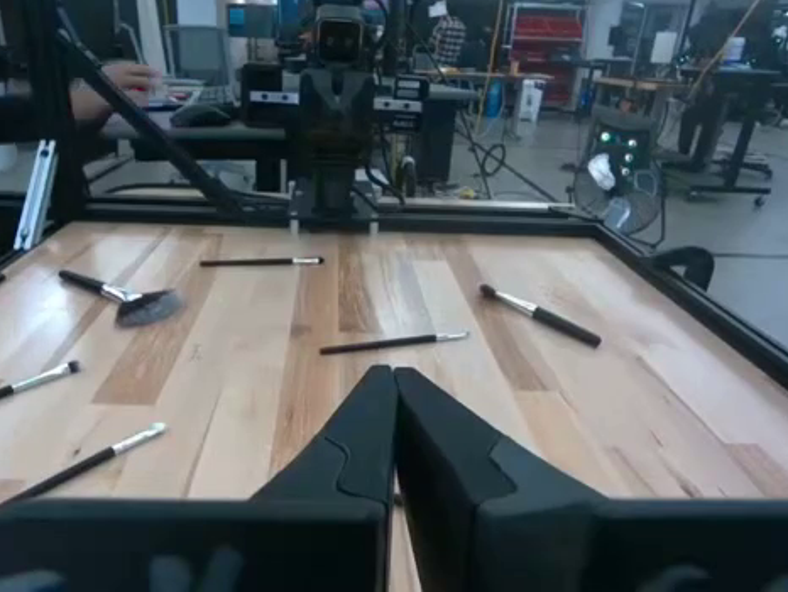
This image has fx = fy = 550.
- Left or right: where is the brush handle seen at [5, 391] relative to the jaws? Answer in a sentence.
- With respect to the fingers, the brush handle seen at [5, 391] is located on the left.
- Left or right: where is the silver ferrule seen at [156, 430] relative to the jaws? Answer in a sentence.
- With respect to the fingers, the silver ferrule seen at [156, 430] is located on the left.
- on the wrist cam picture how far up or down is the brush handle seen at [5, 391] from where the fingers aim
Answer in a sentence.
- Seen from the wrist camera, the brush handle seen at [5, 391] sits off the gripper axis vertically, at 0.150 m down.
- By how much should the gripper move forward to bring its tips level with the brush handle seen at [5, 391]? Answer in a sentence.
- The approach-axis offset between the TCP and the brush handle seen at [5, 391] is 0.247 m.
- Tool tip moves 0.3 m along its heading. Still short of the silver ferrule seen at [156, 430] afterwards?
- no
